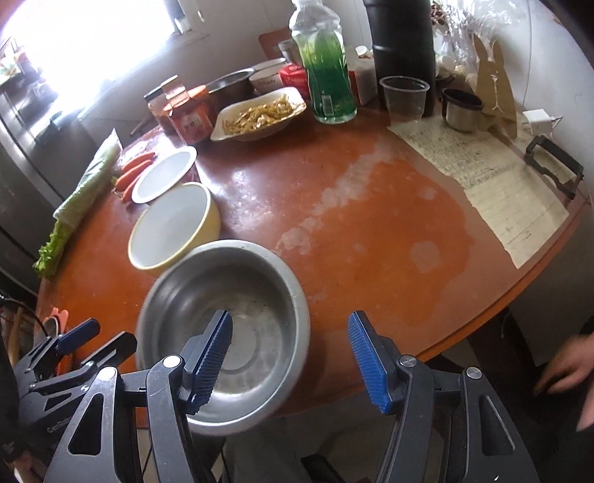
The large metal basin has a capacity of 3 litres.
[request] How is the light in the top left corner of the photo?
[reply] It is very bright and washed out there.
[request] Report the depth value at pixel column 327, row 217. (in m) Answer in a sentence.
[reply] Seen from the camera, pixel column 327, row 217 lies at a depth of 0.231 metres.
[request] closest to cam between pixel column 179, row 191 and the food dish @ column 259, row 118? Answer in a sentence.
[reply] Of pixel column 179, row 191 and the food dish @ column 259, row 118, nearest the camera position is pixel column 179, row 191.
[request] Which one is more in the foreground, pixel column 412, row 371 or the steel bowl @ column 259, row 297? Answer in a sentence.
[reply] Of pixel column 412, row 371 and the steel bowl @ column 259, row 297, the one in front from the camera's view is pixel column 412, row 371.
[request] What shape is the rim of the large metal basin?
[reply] Round
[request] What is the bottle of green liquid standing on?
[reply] The table
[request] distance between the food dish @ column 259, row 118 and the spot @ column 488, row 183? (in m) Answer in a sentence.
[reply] Between the food dish @ column 259, row 118 and the spot @ column 488, row 183, the distance is 0.350 metres.
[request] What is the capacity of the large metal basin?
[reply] The large metal basin has a capacity of 3 litres.
